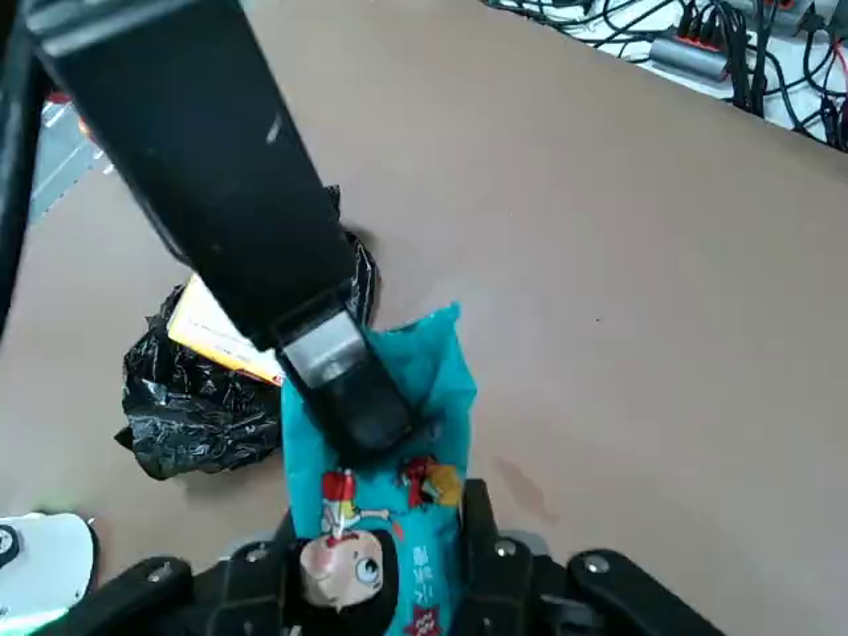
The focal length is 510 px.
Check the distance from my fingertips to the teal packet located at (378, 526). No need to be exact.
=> Roughly 0.03 m.
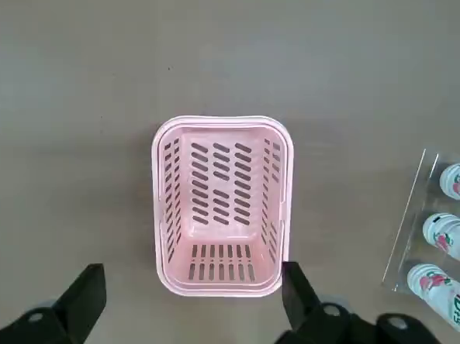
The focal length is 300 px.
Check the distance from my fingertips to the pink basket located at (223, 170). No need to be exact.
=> Roughly 0.43 m.
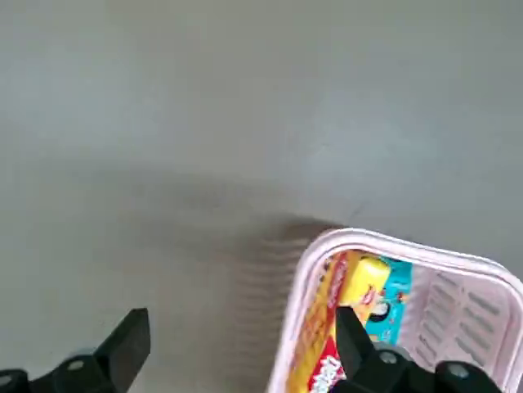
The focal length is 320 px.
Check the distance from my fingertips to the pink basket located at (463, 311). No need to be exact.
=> Roughly 0.29 m.
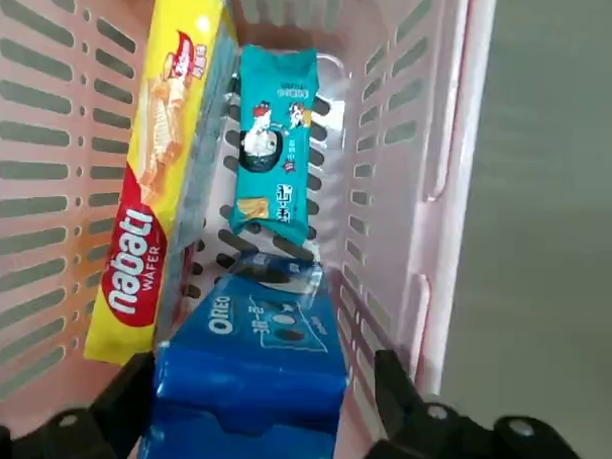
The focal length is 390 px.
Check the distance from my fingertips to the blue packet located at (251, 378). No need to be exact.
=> Roughly 0.04 m.
